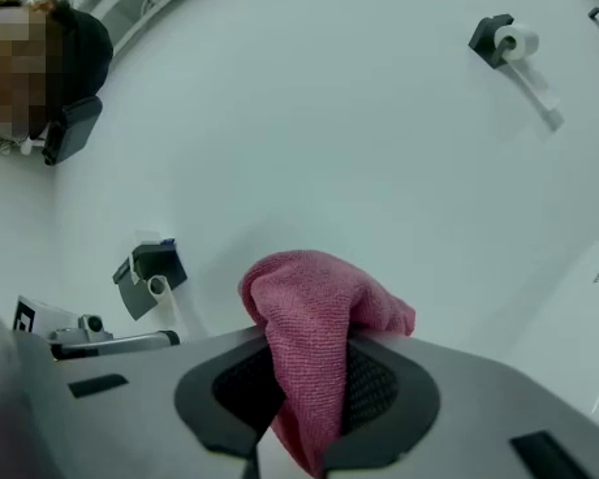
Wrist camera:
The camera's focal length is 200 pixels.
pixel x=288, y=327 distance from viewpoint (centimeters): 8
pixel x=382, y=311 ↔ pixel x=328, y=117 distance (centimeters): 40
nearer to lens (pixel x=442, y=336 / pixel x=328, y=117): pixel x=442, y=336
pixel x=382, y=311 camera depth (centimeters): 10
